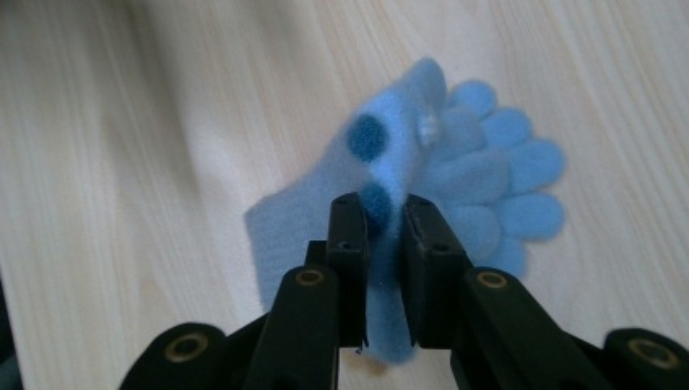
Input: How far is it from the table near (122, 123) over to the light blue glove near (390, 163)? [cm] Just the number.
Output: 15.4
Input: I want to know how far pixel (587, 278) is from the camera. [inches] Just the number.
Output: 5.9
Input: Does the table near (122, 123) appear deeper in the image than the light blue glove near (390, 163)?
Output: yes
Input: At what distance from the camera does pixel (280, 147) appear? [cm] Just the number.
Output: 16.8
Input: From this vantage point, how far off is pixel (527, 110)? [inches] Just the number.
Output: 6.3
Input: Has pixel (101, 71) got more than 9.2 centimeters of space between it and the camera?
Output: yes
